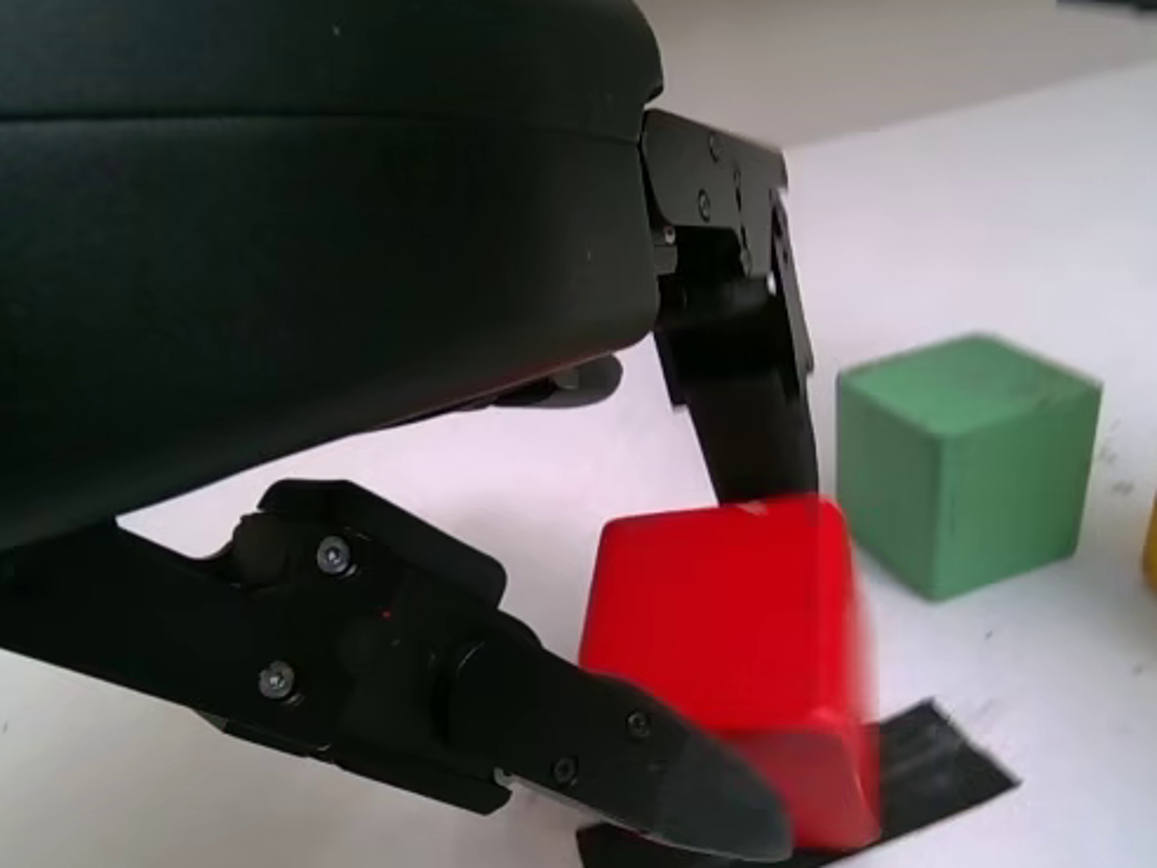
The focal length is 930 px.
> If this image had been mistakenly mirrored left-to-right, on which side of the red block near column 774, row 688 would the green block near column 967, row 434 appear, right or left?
Left
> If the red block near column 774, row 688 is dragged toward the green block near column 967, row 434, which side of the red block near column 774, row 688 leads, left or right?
Right
